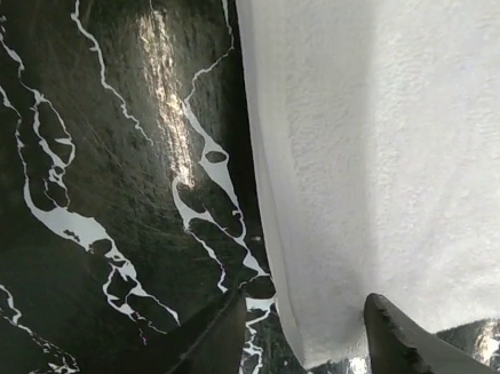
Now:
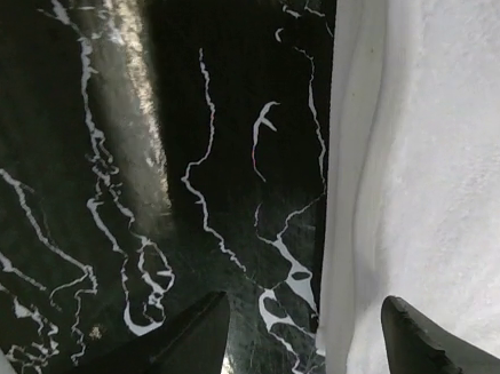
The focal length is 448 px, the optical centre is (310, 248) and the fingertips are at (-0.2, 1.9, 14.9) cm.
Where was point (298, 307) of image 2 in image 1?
[216, 197]
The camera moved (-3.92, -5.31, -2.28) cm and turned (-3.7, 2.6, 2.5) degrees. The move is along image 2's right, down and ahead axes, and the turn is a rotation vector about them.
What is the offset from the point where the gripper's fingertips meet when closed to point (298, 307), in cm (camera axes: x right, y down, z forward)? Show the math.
In image 1: (216, 197)
Lens distortion: small
Corrected for the turn = (216, 197) rotated by (3.7, -2.6, -2.5) degrees = (191, 171)
Parallax in y = 171 - 307 = -136 px
Pixels from centre = 171 - 248 = -77 px
Depth = (focal length * move down - pixels from centre * move ahead) / parallax = (448 * (-5.31) - (-77) * (-2.28)) / (-136) = (-2378.88 - 175.56) / (-136) = -2554.44 / (-136) = 18.8 cm
Right of the camera = (x - centre x) * depth / focal length = (298 - 310) * 18.8 / 448 = -0.5 cm
Down from the camera = (y - centre y) * depth / focal length = (307 - 248) * 18.8 / 448 = 2.5 cm
Offset = (right, down, depth) - fingertips = (-0.5, 2.5, 18.8) - (-0.2, 1.9, 14.9) = (-0.3, 0.6, 3.9) cm
If I closed now, would that point be between the fingertips? no
